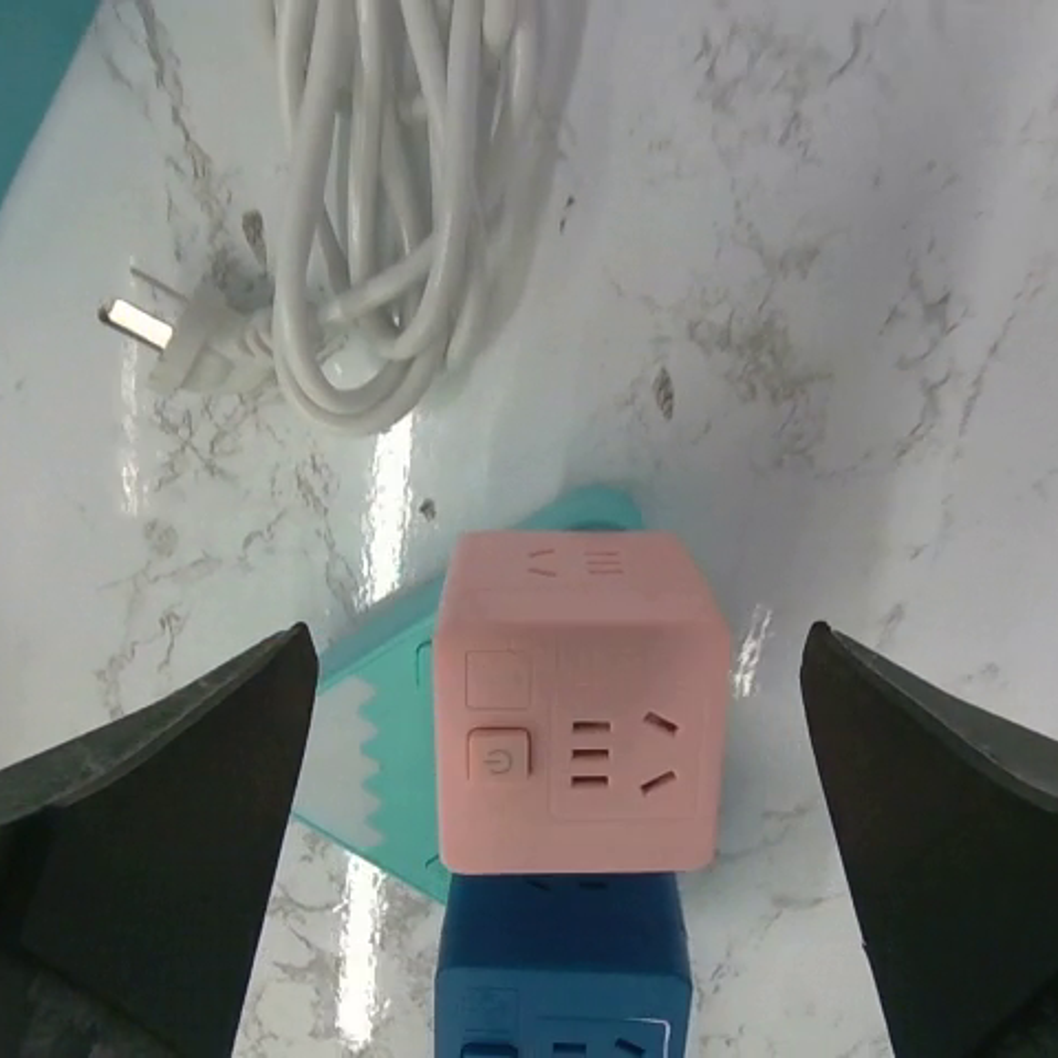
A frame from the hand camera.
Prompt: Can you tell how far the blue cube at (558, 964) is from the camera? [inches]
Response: The z-distance from the camera to the blue cube at (558, 964) is 7.6 inches.

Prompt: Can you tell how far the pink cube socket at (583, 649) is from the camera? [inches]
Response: The z-distance from the camera to the pink cube socket at (583, 649) is 6.6 inches.

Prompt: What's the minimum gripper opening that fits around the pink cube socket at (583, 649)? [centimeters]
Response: A grasp on the pink cube socket at (583, 649) requires a jaw opening of about 5.8 centimeters.

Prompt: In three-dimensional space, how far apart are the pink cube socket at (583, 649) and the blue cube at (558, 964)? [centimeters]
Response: Measured point to point, the pink cube socket at (583, 649) and the blue cube at (558, 964) are 7.9 centimeters apart.

